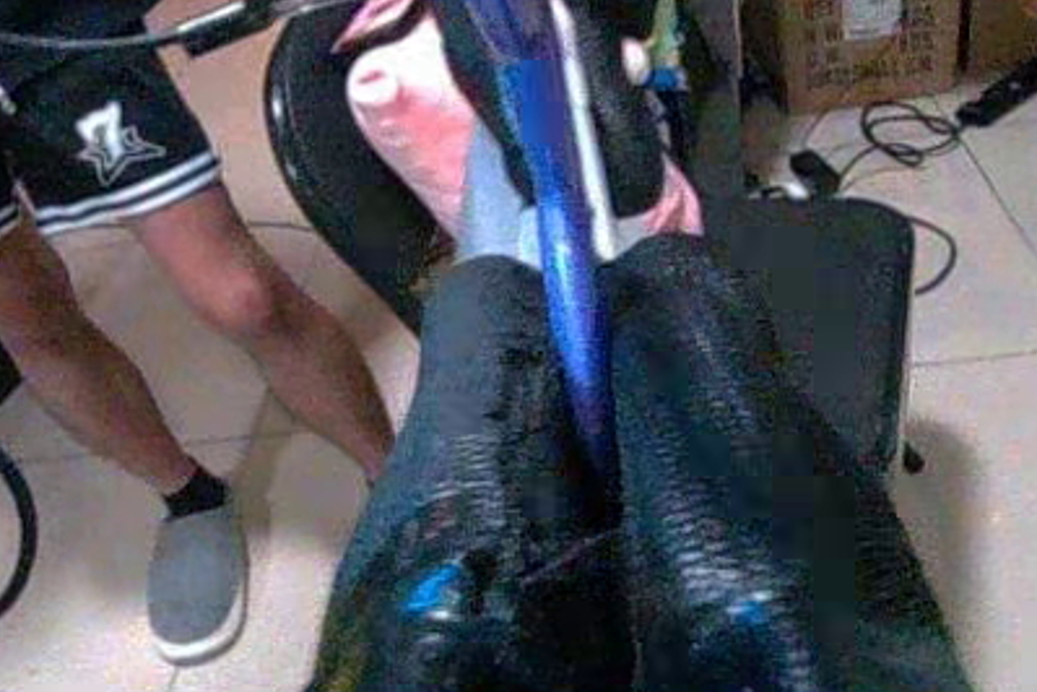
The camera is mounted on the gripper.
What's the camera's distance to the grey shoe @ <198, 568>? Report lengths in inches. Around 45.7in.
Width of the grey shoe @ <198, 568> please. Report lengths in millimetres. Around 104mm.
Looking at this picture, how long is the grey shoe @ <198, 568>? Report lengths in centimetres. Around 16.9cm.
